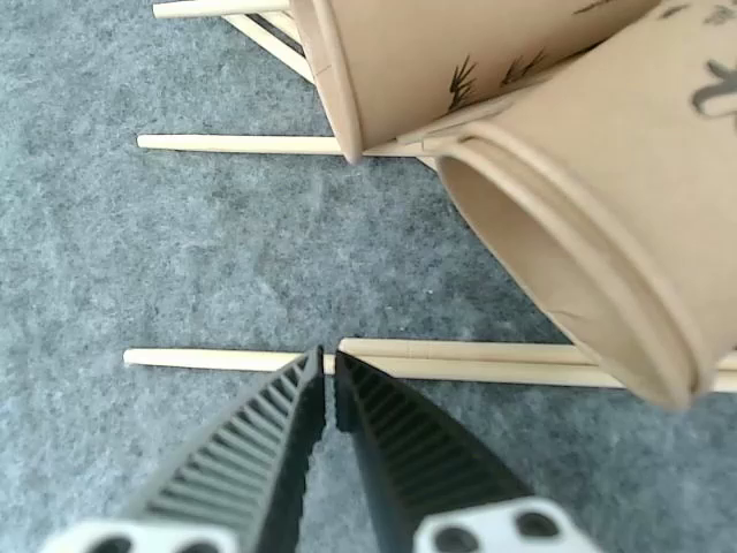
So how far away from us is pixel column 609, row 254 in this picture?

The camera is 8.2 centimetres from pixel column 609, row 254.

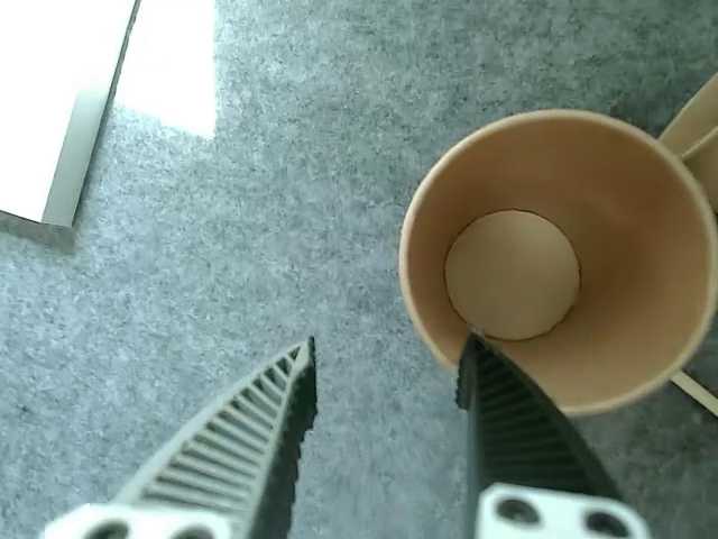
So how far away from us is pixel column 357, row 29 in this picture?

The camera is 24.5 centimetres from pixel column 357, row 29.

